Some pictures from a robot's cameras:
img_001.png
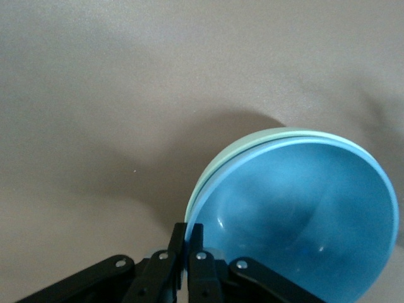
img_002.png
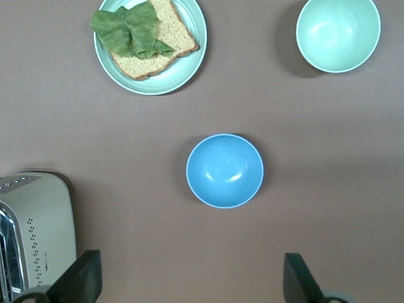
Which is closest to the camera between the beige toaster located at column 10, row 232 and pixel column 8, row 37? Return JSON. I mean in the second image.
{"value": "beige toaster located at column 10, row 232"}
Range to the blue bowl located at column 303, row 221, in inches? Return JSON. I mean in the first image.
{"value_in": 7.7}
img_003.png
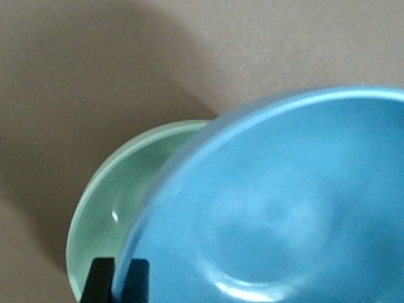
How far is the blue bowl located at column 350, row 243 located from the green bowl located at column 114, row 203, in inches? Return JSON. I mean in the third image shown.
{"value_in": 4.8}
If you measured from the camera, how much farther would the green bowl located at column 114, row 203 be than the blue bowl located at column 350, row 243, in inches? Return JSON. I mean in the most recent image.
{"value_in": 2.4}
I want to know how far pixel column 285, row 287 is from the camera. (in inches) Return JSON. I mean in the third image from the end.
{"value_in": 3.8}
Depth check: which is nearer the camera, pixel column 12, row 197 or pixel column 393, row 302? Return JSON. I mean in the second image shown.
{"value": "pixel column 12, row 197"}
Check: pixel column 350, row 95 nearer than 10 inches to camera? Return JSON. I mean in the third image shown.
{"value": true}
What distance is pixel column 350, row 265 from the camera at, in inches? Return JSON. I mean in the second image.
{"value_in": 24.0}
